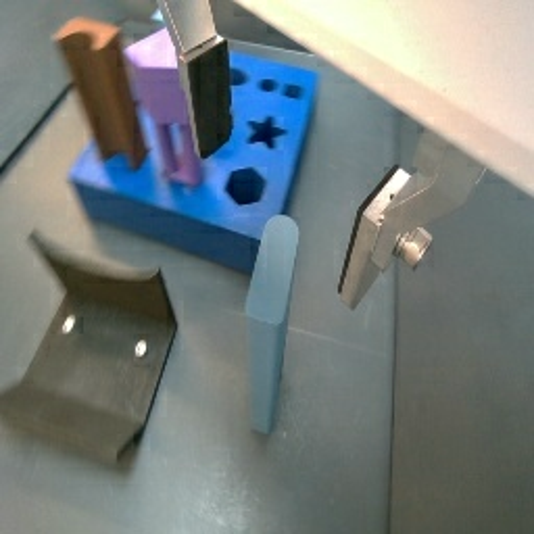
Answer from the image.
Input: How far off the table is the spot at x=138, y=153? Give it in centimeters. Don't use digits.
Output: Six centimetres
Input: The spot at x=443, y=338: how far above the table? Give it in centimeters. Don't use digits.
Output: Four centimetres
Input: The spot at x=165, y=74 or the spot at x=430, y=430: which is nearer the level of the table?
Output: The spot at x=430, y=430
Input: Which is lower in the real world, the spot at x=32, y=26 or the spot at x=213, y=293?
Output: The spot at x=213, y=293
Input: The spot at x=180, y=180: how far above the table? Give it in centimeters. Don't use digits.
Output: Five centimetres
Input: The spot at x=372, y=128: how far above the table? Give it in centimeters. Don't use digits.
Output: Zero centimetres
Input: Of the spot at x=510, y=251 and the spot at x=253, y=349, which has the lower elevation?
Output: The spot at x=510, y=251
